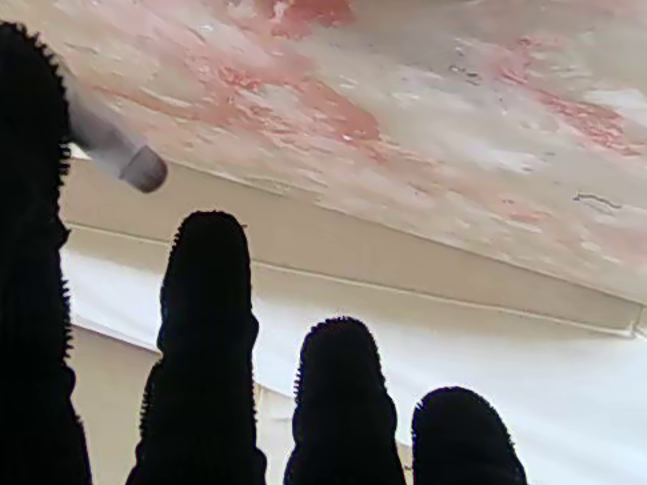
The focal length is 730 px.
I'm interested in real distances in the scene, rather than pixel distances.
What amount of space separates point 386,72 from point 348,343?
0.501ft

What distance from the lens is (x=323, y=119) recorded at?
36.6 cm

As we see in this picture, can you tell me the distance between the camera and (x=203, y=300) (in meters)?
0.148

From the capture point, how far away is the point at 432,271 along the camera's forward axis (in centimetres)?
52.7

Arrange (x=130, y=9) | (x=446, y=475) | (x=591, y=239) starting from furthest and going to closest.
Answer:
(x=591, y=239) > (x=130, y=9) > (x=446, y=475)

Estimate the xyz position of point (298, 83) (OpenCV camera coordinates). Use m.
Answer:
(-0.012, -0.071, 0.327)

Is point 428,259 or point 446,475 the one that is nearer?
point 446,475

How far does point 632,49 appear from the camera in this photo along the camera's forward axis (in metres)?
0.220

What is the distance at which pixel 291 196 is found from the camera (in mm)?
549

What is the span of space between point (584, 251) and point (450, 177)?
0.093 meters

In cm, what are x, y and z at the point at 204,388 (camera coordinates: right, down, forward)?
(-2.2, 2.7, 13.6)

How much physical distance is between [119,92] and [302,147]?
0.401 ft

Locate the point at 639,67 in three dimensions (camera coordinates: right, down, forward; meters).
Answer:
(0.087, -0.051, 0.228)

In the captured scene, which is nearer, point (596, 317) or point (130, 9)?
point (130, 9)

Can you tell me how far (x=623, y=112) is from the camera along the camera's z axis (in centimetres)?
25.9

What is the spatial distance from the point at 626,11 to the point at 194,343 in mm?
142

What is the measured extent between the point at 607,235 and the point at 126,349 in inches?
13.05

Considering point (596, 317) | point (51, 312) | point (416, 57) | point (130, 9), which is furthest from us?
point (596, 317)

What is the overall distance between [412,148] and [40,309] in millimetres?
268

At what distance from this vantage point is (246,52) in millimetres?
311

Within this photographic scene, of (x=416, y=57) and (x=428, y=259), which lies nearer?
(x=416, y=57)

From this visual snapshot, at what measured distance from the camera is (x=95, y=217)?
0.590 meters

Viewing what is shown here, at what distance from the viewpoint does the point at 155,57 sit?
0.357 meters
